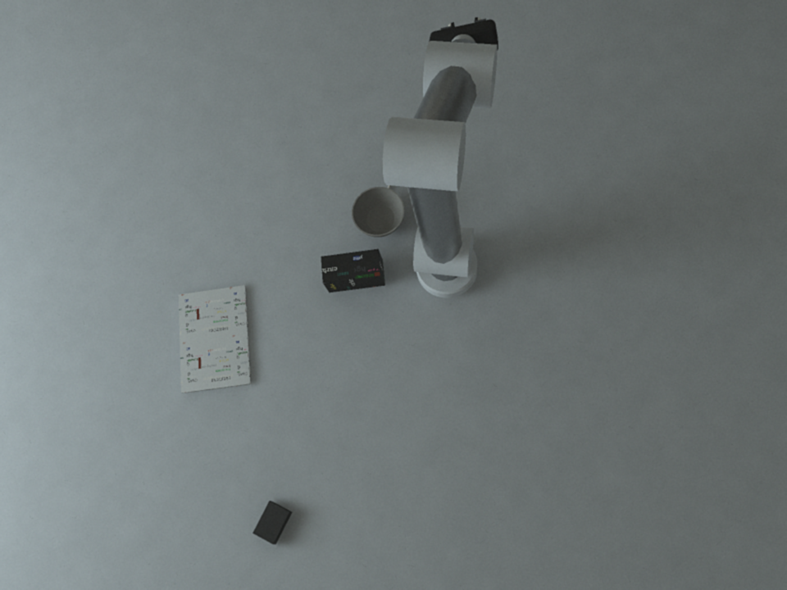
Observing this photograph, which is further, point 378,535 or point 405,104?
point 405,104

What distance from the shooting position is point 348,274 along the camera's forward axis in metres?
1.714

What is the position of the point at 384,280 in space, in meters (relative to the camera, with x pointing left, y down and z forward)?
(0.021, -0.032, 1.759)

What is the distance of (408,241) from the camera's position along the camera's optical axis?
1.799 m

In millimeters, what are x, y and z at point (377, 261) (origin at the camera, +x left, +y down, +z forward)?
(34, -71, 1714)

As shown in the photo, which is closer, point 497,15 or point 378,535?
point 378,535

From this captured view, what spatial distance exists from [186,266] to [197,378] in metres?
0.268

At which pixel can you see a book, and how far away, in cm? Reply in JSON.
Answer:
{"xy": [214, 339], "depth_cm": 177.6}

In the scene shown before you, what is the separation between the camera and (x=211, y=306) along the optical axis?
179.9 centimetres

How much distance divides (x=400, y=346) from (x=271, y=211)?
44.7 cm

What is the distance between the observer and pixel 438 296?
1.745 meters

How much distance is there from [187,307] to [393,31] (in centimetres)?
83.6

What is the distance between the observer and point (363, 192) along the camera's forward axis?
1.793 metres

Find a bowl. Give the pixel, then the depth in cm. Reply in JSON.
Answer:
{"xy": [378, 211], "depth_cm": 182.4}

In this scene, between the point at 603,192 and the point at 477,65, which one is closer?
the point at 477,65

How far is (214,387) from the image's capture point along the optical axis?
5.720 feet

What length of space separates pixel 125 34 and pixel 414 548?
1459mm

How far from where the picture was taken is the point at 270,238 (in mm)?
1841

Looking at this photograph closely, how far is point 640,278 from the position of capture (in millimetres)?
1711
